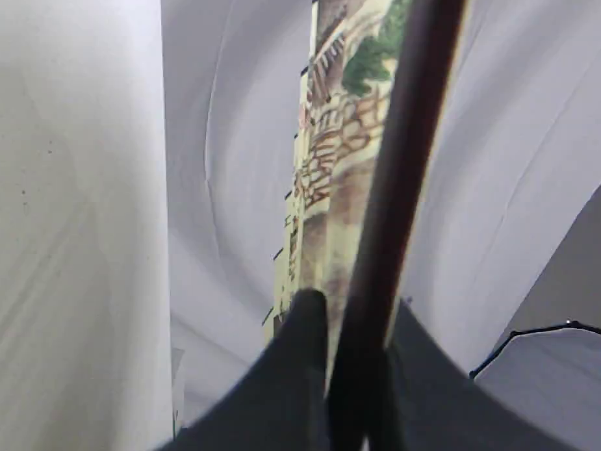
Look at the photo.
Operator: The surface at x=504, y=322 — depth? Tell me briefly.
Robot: About 1.87 m from the camera.
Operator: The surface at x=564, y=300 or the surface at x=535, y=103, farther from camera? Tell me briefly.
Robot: The surface at x=564, y=300 lies farther out.
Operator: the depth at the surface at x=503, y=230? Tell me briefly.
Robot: Roughly 1.53 m from the viewpoint.
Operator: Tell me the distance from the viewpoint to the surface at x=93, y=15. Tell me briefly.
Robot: That's 0.24 m.
